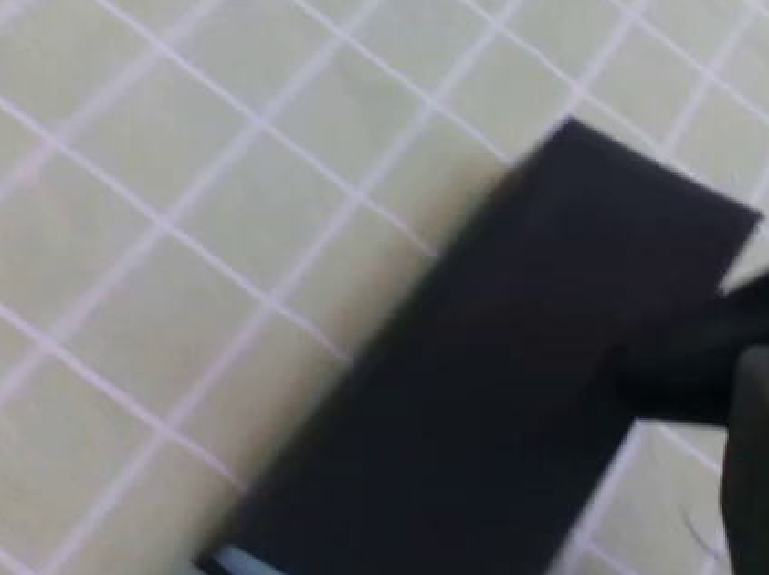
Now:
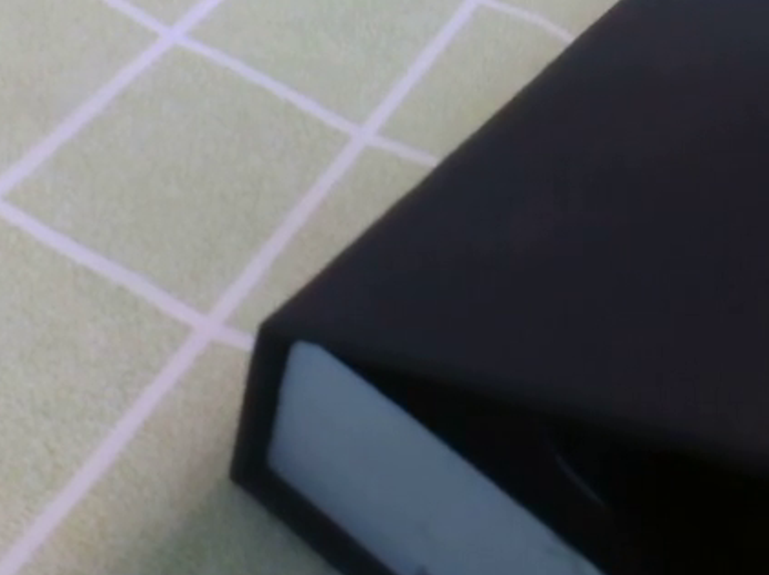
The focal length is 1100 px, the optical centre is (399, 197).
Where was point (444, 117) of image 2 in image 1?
[262, 268]
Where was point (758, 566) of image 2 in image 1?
on the gripper
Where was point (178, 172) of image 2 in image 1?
[93, 305]
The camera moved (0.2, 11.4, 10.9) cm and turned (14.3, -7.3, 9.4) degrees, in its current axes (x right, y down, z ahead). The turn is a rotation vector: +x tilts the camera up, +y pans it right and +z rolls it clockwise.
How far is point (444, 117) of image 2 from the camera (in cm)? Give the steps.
In image 1: (262, 268)
Lens distortion: small
Without the rotation = (262, 268) rotated by (-14.3, 7.3, -9.4) degrees = (437, 563)
Parallax in y = 563 - 117 = 446 px
Pixels from centre = 563 - 197 = 366 px
Depth = (focal length · move down - pixels from centre · move ahead) / parallax = (1100 · 11.4 - 366 · 10.9) / 446 = (12540 - 3989.4) / 446 = 8550.6 / 446 = 19.2 cm
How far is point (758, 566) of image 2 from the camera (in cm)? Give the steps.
In image 1: it moves with the camera, so can't triangulate
Depth by eye ≈ 10.2 cm
